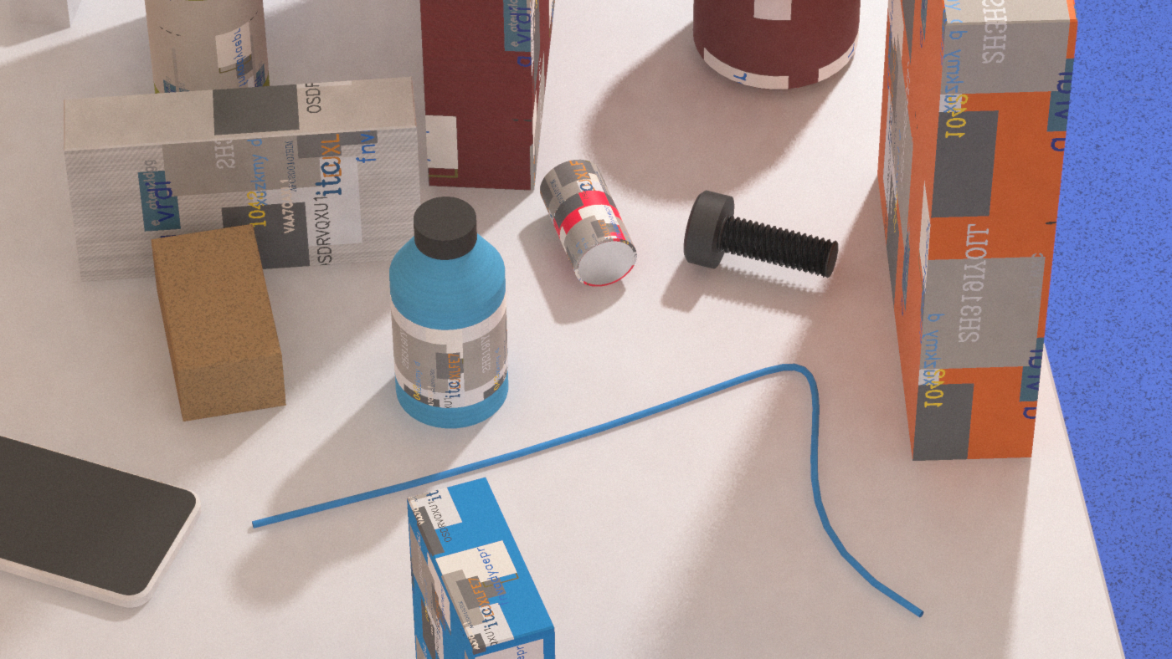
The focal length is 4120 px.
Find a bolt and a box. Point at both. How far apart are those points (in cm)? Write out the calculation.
Bolt: pixel (750, 239), depth ~ 207.6 cm
Box: pixel (243, 171), depth ~ 204.6 cm
Gap in the image plane ~ 25.5 cm
Depth gap = 207.6 - 204.6 = 3.0 cm
Straight-line distance = sqrt(gap in the image plane**2 + depth gap**2) = sqrt(25.5**2 + 3.0**2) = 25.7 cm
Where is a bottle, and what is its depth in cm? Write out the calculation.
Location: (449, 319)
Opposite edges: (391, 314), (506, 310)
Size in the image = sqrt((506 - 391)**2 + (314 - 310)**2) = 115 px
Physical size ~ 5.5 cm
Depth = focal length * physical size / size in the image = 4120 * 5.5 / 115 = 197.0 cm
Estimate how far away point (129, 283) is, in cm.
209.2
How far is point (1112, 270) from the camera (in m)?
2.940
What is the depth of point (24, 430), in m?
2.021
